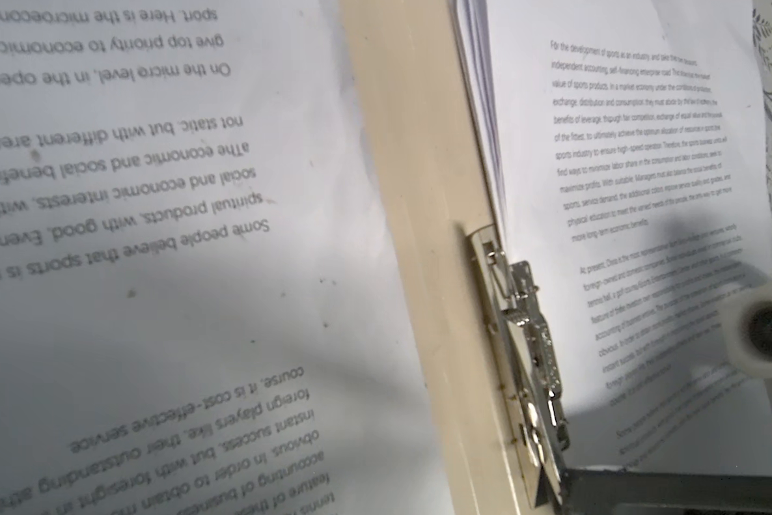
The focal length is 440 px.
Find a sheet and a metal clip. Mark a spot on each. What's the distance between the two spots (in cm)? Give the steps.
Sheet: at (65, 327), depth ≈ 9.4 cm
Metal clip: at (508, 289), depth ≈ 15.6 cm
Difference across the image ≈ 11.8 cm
Depth difference = 15.6 - 9.4 = 6.2 cm
Distance = sqrt(difference across the image^2 + depth difference^2) = sqrt(11.8^2 + 6.2^2) = 13.3 cm
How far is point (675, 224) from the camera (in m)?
0.223
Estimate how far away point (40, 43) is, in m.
0.097
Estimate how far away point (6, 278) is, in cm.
9.0
